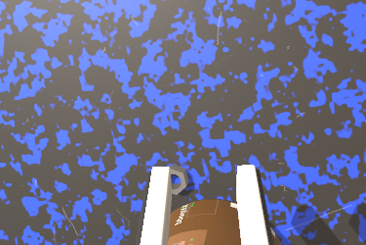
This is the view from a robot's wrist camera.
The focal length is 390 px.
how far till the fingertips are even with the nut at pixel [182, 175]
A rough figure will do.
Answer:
Approximately 6 centimeters.
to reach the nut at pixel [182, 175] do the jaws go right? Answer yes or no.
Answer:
No
